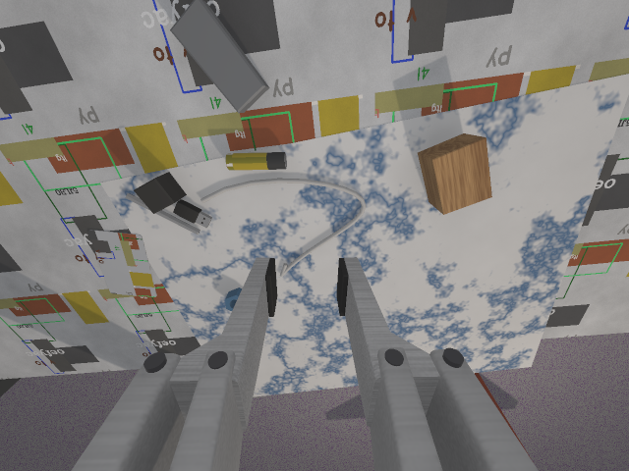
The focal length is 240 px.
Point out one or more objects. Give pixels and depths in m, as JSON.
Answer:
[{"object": "cube", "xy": [160, 192], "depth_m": 0.206}, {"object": "card", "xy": [124, 263], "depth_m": 0.269}, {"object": "block", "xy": [456, 173], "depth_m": 0.190}, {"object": "battery", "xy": [257, 161], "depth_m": 0.204}, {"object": "plug", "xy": [192, 213], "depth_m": 0.232}]

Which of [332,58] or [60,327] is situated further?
[60,327]

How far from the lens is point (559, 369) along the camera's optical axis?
147.0 centimetres

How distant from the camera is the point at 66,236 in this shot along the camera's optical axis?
0.837 feet

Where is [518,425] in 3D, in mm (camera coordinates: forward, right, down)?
(1779, 1494, 1393)

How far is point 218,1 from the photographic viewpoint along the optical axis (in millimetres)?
167

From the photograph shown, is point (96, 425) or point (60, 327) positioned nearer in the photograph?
point (60, 327)

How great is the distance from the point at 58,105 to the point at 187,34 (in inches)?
5.23

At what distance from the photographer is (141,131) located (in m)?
0.207

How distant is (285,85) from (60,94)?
18.0 cm

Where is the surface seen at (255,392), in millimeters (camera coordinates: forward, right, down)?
(387, -95, 251)

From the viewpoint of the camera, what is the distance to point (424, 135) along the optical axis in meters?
0.207

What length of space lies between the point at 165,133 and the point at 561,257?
16.35 inches

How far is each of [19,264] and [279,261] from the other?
11.51 inches

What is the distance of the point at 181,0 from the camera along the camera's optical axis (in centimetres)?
16.7

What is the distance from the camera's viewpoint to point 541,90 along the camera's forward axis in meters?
0.191

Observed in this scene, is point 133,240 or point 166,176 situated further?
point 133,240

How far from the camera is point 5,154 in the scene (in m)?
0.216
